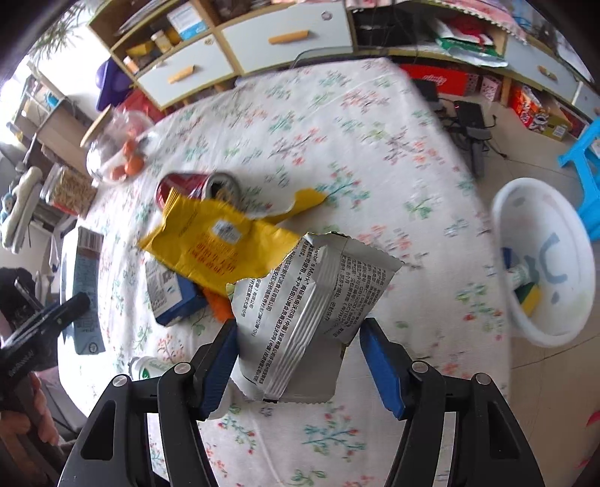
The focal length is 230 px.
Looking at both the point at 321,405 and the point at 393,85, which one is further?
the point at 393,85

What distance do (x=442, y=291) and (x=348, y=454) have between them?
140 millimetres

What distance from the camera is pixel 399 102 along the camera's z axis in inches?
8.18

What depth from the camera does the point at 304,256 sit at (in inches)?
3.56

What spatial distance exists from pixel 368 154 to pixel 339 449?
25.4 cm

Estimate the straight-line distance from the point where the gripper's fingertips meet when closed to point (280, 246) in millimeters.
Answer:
66

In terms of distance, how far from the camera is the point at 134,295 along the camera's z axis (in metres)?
0.223

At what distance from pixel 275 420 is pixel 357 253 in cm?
14.3

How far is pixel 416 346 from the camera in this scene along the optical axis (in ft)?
0.458

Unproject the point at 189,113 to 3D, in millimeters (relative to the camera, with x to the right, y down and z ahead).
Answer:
(-199, -266, 311)

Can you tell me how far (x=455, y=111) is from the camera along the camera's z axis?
16.31 inches

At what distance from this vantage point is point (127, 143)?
29.8 cm

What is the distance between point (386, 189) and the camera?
7.14 inches

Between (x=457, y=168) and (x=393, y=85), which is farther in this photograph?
(x=393, y=85)

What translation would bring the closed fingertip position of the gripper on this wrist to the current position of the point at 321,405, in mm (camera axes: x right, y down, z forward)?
(14, 66, 15)

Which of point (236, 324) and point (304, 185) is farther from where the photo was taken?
point (304, 185)

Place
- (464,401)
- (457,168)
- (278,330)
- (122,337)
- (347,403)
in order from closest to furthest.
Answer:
(464,401) → (278,330) → (347,403) → (457,168) → (122,337)

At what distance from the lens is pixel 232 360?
0.093 metres

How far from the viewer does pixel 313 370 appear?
98mm

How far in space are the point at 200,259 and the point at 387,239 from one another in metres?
0.143

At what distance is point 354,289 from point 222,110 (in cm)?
34.7

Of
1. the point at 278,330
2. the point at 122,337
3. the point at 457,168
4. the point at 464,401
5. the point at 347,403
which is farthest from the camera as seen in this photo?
the point at 122,337

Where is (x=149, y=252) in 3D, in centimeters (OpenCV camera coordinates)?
(-11.8, -0.8, 15.2)

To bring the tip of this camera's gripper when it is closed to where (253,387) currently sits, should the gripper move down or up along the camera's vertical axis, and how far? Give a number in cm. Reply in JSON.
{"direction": "down", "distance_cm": 2.3}

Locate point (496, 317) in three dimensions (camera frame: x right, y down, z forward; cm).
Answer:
(14.9, 4.1, 12.6)

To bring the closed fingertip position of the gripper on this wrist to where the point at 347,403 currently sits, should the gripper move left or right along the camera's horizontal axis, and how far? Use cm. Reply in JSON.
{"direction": "right", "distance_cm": 3.2}

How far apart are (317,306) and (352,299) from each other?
0.016 metres
